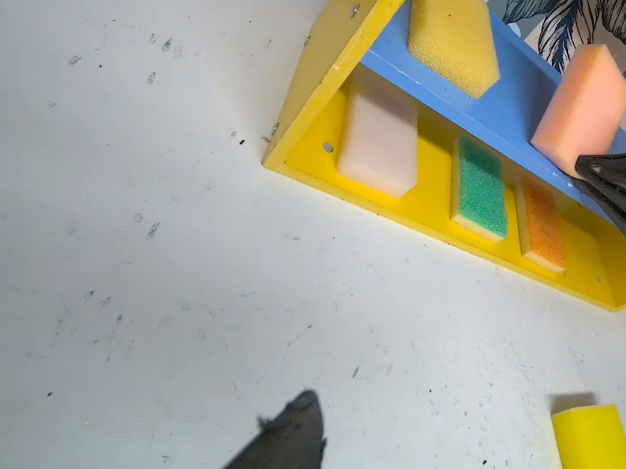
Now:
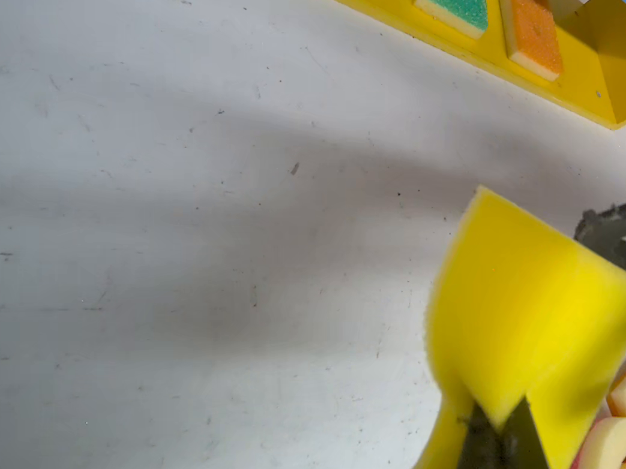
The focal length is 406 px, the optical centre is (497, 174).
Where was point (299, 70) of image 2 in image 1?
[365, 283]
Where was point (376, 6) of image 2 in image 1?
[424, 224]
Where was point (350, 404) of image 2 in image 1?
out of view
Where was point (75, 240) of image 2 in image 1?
[207, 443]
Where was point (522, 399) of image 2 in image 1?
moved
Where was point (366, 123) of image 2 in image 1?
[409, 325]
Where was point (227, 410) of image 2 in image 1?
out of view
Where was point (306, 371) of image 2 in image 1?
out of view
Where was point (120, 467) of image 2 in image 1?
out of view
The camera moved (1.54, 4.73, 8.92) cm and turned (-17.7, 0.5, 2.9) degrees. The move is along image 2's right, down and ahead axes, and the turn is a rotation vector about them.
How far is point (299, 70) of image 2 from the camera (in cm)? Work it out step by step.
Match in image 1: (365, 283)
Lens distortion: small, but non-square pixels can throw off triangulation
Estimated depth ≈ 26.3 cm
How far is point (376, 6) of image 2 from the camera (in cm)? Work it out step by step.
Match in image 1: (424, 224)
Lens distortion: small, but non-square pixels can throw off triangulation
Estimated depth ≈ 31.5 cm
